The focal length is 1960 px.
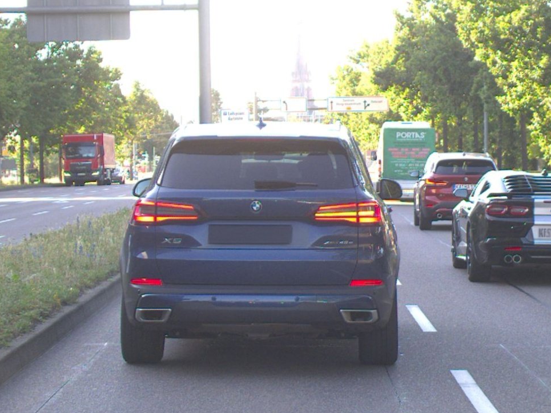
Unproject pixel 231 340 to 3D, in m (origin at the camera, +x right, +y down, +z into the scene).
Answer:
(-0.29, 0.87, 12.83)

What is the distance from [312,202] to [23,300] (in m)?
4.66

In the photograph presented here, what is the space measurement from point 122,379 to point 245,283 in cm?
119

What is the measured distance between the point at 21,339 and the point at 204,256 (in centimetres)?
176

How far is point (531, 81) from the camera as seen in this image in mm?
72239

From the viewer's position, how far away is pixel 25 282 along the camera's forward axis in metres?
19.3

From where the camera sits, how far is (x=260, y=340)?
13.0m

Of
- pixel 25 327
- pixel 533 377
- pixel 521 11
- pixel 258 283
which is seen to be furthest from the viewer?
pixel 521 11

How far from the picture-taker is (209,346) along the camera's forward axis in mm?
13413

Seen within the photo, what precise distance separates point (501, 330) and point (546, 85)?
161 feet

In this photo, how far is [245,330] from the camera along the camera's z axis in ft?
41.6

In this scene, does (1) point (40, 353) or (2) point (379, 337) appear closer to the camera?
(2) point (379, 337)

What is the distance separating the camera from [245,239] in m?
12.7

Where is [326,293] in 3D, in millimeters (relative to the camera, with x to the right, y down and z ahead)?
(334, 564, 12744)

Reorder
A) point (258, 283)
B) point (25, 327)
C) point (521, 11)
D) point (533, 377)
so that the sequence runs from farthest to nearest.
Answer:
point (521, 11), point (25, 327), point (533, 377), point (258, 283)

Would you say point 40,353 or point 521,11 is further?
point 521,11

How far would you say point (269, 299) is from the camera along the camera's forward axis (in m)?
12.7

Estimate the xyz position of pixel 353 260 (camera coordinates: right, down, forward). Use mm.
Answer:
(504, 350, 12727)

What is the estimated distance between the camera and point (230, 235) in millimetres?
12571

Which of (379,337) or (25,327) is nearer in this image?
(379,337)

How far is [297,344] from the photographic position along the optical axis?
13.1m

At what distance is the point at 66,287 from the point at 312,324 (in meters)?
6.34

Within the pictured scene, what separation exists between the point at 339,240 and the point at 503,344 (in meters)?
3.61
